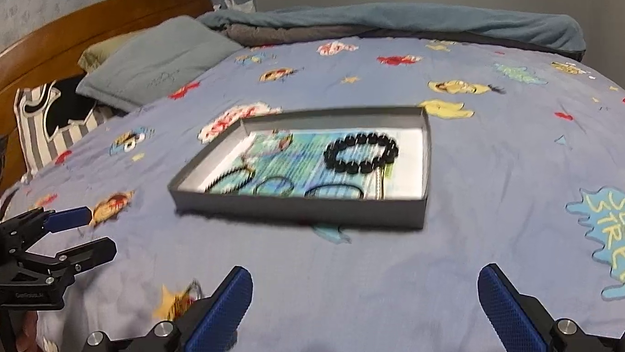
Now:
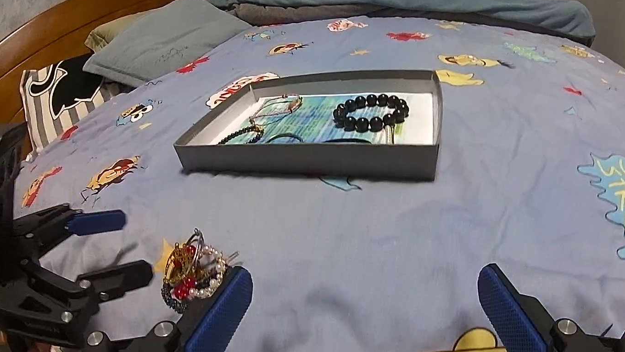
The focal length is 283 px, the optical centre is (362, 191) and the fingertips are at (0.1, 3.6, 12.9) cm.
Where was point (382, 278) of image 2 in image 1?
[371, 334]
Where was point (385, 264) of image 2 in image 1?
[374, 320]
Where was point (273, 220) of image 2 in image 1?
[268, 272]
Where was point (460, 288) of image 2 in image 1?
[444, 342]
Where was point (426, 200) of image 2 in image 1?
[414, 252]
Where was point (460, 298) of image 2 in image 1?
out of view
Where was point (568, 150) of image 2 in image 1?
[557, 187]
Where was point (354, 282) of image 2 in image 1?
[345, 338]
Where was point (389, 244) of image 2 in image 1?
[377, 300]
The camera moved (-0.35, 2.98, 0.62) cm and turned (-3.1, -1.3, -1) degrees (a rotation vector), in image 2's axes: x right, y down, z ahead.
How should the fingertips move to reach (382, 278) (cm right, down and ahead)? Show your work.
In image 1: (371, 334)
Lens distortion: too large to triangulate
Depth by eye ≈ 15.9 cm
Right of the camera = (x - centre x) · depth / focal length = (382 - 362) · 15.9 / 283 = 1.1 cm
Down from the camera = (y - centre y) · depth / focal length = (278 - 191) · 15.9 / 283 = 4.9 cm
From the fingertips = (right, down, depth) - fingertips = (1.1, 4.9, 15.9) - (0.1, 3.6, 12.9) = (1.0, 1.3, 3.0) cm
Would closing now pinch that exact spot? no
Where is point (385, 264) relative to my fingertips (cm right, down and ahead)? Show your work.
In image 1: (374, 320)
Lens distortion: too large to triangulate
Depth by eye ≈ 16.6 cm
Right of the camera = (x - centre x) · depth / focal length = (385 - 362) · 16.6 / 283 = 1.3 cm
Down from the camera = (y - centre y) · depth / focal length = (264 - 191) · 16.6 / 283 = 4.3 cm
From the fingertips = (right, down, depth) - fingertips = (1.3, 4.3, 16.6) - (0.1, 3.6, 12.9) = (1.2, 0.7, 3.7) cm
Would closing now pinch that exact spot? no
